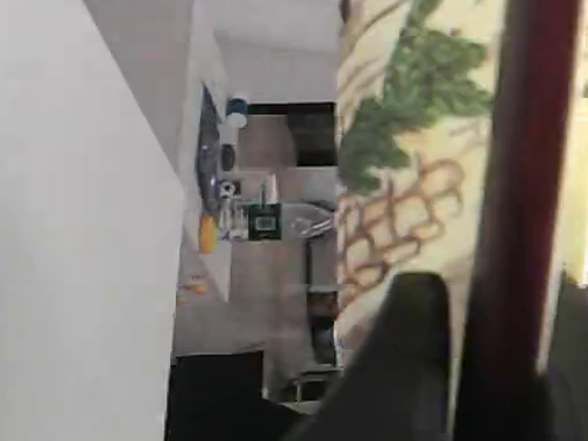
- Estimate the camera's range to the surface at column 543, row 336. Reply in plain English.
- The range from the camera to the surface at column 543, row 336 is 9.8 centimeters.
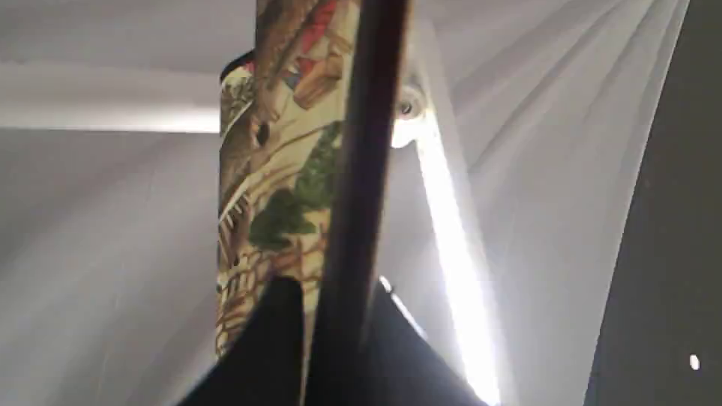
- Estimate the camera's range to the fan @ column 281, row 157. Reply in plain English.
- The range from the camera to the fan @ column 281, row 157 is 15.2 centimeters.
